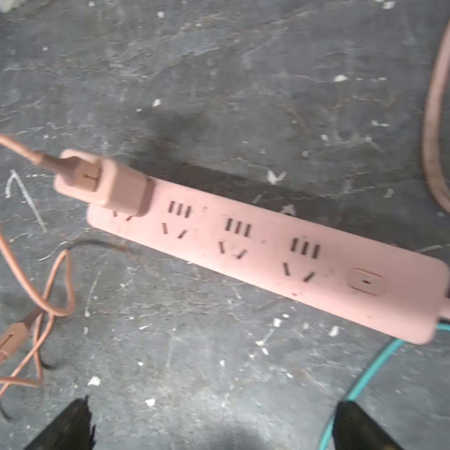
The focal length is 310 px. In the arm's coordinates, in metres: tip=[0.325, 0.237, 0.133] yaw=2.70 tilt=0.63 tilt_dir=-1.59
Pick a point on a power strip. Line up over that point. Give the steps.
Power strip: pixel (380, 285)
Spot straight below the gripper: (269, 338)
Offset right in the picture ≈ 0.065 m
Offset up in the picture ≈ 0.036 m
Picture right, in the arm's axes = (cos(yaw), sin(yaw)) = (cos(2.70), sin(2.70)) = (-0.904, 0.427)
Picture up, in the arm's axes = (-sin(yaw), cos(yaw)) = (-0.427, -0.904)
Move = offset right × picture right + offset up × picture up = 0.065 × (-0.904, 0.427) + 0.036 × (-0.427, -0.904) = (-0.074, -0.005) m
Goal = tip + move = (0.325, 0.237) + (-0.074, -0.005) = (0.251, 0.232) m
Length of the move = √((-0.074)² + (-0.005)²) = 0.074 m
Lined up before the move (within 0.02 m)? 0.074 ≥ 0.02, so no
